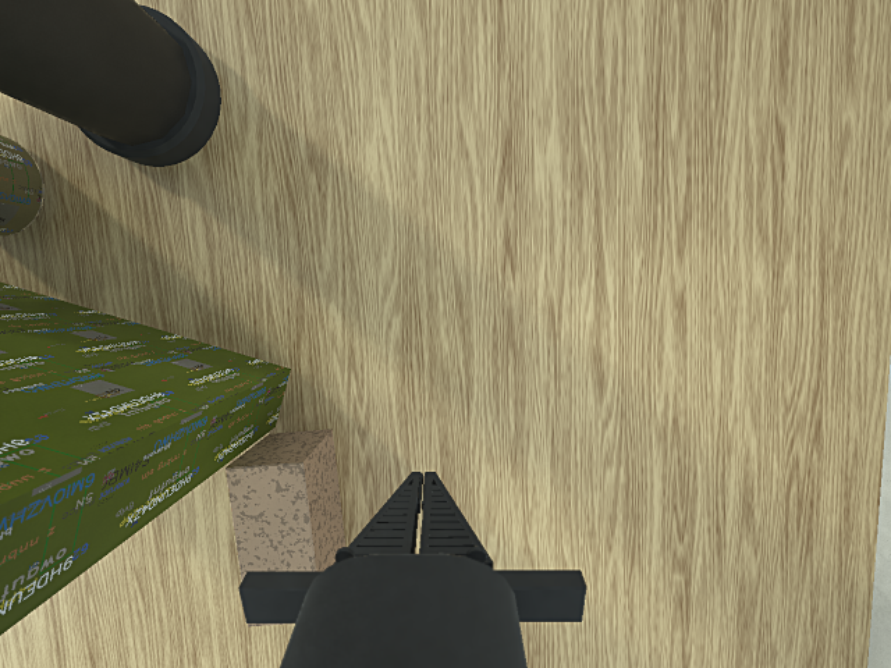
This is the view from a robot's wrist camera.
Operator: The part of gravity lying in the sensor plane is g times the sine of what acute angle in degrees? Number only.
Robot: 6
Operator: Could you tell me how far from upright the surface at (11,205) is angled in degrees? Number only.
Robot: 0
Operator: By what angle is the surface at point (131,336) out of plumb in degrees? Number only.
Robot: 0
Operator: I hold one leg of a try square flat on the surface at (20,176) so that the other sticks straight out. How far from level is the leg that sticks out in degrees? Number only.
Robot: 0
